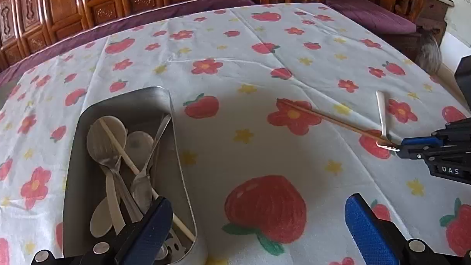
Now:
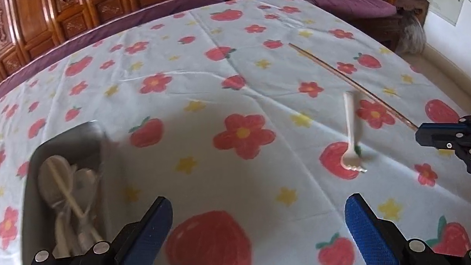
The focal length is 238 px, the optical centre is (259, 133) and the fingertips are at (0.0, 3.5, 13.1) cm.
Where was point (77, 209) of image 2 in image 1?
[133, 167]
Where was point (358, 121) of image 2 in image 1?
[388, 115]
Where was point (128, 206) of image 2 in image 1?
[186, 169]
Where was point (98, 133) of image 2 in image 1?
[159, 99]
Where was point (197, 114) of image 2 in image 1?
[250, 96]
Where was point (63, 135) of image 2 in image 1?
[119, 98]
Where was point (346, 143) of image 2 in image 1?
[380, 131]
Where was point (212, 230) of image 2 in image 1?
[270, 192]
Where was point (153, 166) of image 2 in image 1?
[210, 135]
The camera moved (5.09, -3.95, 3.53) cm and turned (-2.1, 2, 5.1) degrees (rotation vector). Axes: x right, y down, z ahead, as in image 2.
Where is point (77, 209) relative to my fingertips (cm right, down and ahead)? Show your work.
Same point in image 1: (133, 167)
Lens distortion: too large to triangulate
Depth by eye ~ 18.0 cm
Right of the camera ~ -18.5 cm
Down from the camera ~ 7.7 cm
Offset = (right, down, depth) - fingertips = (-18.5, 7.7, 18.0) - (0.0, 3.5, 13.1) = (-18.5, 4.2, 4.9) cm
Between the fingers? no
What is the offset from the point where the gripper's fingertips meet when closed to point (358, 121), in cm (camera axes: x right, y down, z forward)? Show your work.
Same point in image 1: (388, 115)
Lens distortion: too large to triangulate
Depth by eye ~ 29.0 cm
Right of the camera ~ 12.9 cm
Down from the camera ~ -1.6 cm
Offset = (right, down, depth) - fingertips = (12.9, -1.6, 29.0) - (0.0, 3.5, 13.1) = (12.9, -5.1, 15.9) cm
Between the fingers? no
